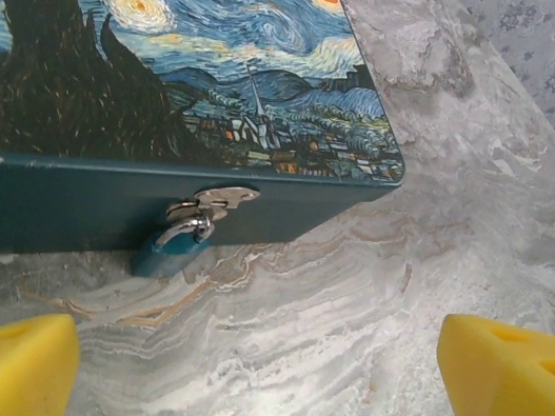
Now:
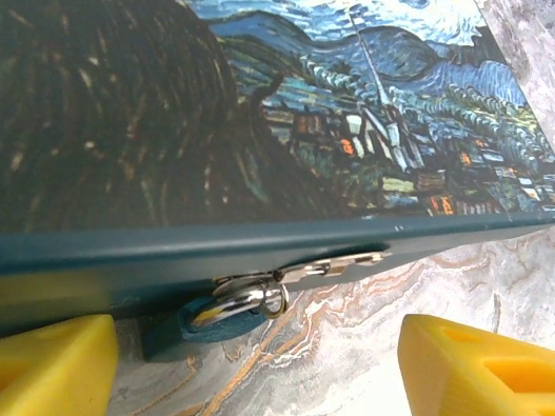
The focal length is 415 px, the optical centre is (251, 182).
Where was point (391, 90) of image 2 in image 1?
[266, 106]
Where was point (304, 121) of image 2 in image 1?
[206, 122]
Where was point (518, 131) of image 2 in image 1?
[368, 132]
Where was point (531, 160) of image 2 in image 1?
[374, 150]
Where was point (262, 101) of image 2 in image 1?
[183, 112]
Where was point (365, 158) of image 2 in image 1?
[240, 141]
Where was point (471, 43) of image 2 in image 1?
[344, 76]
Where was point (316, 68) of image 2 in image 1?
[217, 96]
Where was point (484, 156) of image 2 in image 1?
[331, 145]
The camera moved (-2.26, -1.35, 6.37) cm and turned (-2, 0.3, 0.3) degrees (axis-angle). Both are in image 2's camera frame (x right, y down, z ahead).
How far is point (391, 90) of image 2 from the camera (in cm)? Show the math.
In image 1: (266, 106)
Lens distortion: small
Without the rotation = (266, 106) rotated by (2, -0.3, -0.3) degrees = (263, 91)
Parallax in x = 263 - 391 = -128 px
Pixels from centre = 263 - 251 = 12 px
Depth = (focal length * move right - pixels from centre * move ahead) / parallax = (415 * (-2.26) - 12 * 6.37) / (-128) = (-937.9 - 76.44) / (-128) = -1014.34 / (-128) = 7.9 cm
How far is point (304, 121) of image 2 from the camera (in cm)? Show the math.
In image 1: (206, 122)
Lens distortion: small
Without the rotation = (206, 122) rotated by (2, -0.3, -0.3) degrees = (203, 107)
Parallax in x = 203 - 304 = -101 px
Pixels from centre = 203 - 251 = -48 px
Depth = (focal length * move right - pixels from centre * move ahead) / parallax = (415 * (-2.26) - (-48) * 6.37) / (-101) = (-937.9 - (-305.76)) / (-101) = -632.14 / (-101) = 6.3 cm
